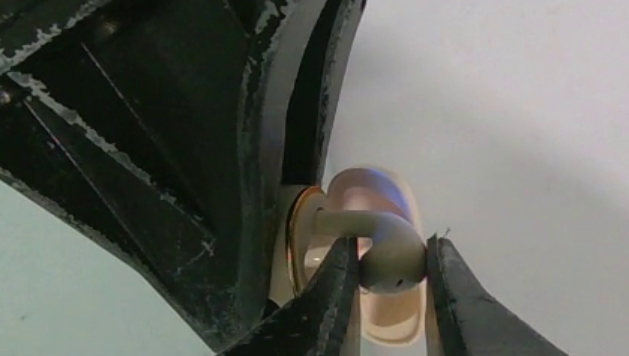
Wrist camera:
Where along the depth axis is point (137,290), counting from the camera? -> Close to 49.5 cm.
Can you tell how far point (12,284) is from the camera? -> 42.3 cm or so.
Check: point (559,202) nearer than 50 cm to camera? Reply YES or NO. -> NO
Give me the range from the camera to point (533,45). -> Looks like 57.6 cm.
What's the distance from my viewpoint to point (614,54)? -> Depth: 53.9 cm.
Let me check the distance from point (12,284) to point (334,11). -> Around 35.6 cm, point to point.
